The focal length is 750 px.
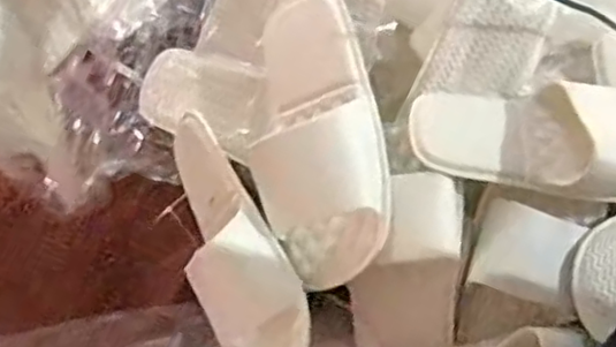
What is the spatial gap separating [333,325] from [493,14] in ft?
0.959

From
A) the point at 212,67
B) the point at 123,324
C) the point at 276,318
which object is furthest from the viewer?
the point at 212,67

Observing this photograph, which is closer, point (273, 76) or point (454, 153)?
point (454, 153)

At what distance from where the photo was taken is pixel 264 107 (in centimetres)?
68.2

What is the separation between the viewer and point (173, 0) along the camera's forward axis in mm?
715

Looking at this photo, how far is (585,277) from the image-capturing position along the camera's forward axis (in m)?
0.610

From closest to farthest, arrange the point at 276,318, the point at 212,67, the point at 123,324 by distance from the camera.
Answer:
the point at 276,318, the point at 123,324, the point at 212,67

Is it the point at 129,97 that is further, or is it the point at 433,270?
the point at 129,97

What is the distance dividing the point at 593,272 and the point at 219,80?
37.3 cm

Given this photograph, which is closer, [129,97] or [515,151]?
[515,151]

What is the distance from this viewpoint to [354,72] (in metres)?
0.626

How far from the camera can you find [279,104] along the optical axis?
67.6 centimetres

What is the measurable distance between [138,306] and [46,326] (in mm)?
76

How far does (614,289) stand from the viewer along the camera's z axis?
1.983ft

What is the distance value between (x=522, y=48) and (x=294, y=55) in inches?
7.72

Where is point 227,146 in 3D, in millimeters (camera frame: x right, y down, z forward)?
(-74, -25, 693)

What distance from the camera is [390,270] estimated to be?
60.5 centimetres

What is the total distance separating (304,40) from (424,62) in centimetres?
10.6

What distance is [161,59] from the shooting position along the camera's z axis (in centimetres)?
73.3

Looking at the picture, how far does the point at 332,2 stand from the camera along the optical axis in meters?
0.658

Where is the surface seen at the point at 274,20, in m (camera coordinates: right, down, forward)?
(-0.030, -0.140, 0.683)

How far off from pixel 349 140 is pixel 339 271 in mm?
105

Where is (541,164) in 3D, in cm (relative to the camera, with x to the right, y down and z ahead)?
(18.8, -0.8, 60.3)
